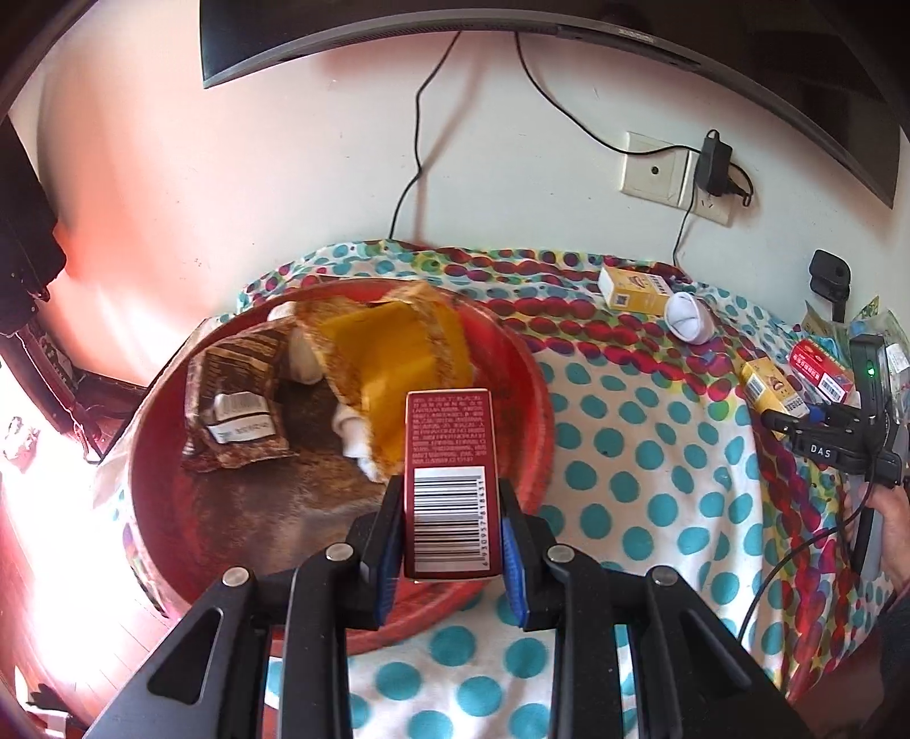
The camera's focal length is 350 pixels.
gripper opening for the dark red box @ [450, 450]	3 cm
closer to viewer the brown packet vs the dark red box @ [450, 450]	The dark red box
